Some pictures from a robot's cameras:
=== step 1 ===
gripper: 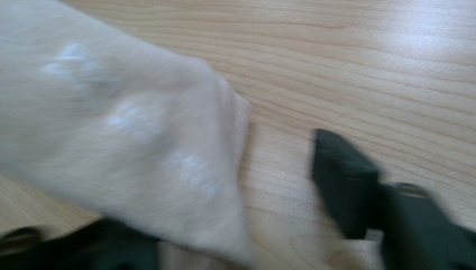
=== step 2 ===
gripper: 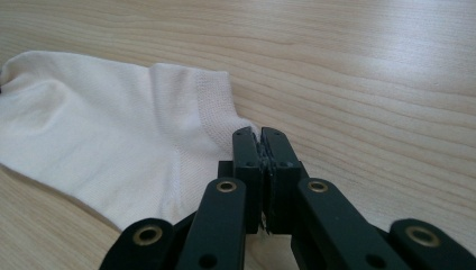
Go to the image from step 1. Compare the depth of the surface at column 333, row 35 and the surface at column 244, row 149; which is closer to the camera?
The surface at column 244, row 149

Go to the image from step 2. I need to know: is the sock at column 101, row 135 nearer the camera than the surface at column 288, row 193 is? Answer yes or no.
No

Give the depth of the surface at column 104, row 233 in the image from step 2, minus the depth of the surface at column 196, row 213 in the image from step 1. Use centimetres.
4.1 cm

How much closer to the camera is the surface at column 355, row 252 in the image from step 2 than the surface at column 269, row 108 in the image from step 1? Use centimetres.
8.2 cm

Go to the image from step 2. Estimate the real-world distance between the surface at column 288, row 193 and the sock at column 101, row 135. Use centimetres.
10.7 cm

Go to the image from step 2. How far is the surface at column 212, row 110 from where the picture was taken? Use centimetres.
10.5 cm

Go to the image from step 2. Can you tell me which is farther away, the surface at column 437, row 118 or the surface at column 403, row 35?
The surface at column 403, row 35

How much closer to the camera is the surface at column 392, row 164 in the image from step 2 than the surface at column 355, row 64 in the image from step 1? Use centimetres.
2.1 cm

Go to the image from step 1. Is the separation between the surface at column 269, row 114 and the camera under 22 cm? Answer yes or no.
Yes

